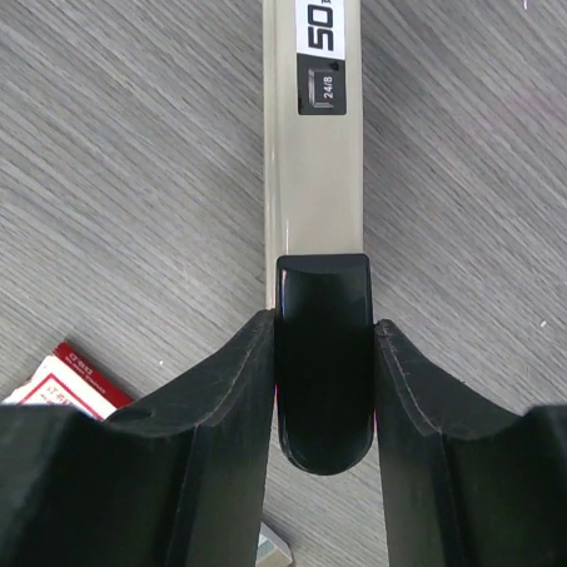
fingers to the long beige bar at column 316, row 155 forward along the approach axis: 1.1 in
